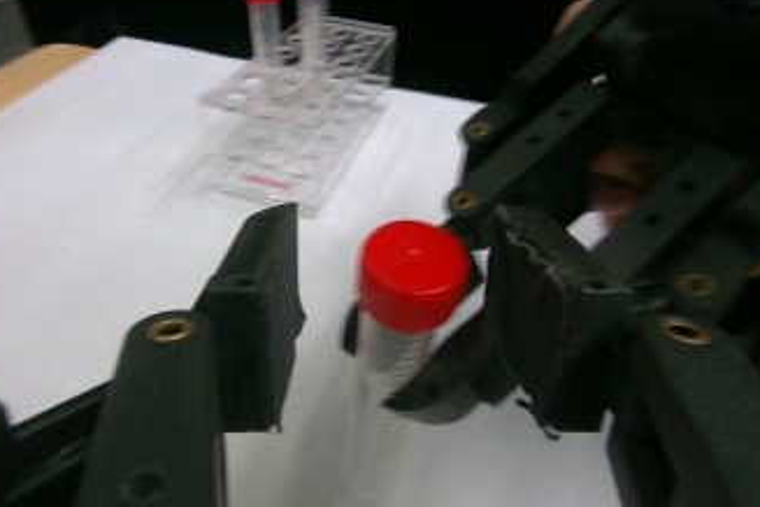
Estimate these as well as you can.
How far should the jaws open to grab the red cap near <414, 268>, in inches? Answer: about 0.8 in
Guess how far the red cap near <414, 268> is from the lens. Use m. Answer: about 0.096 m
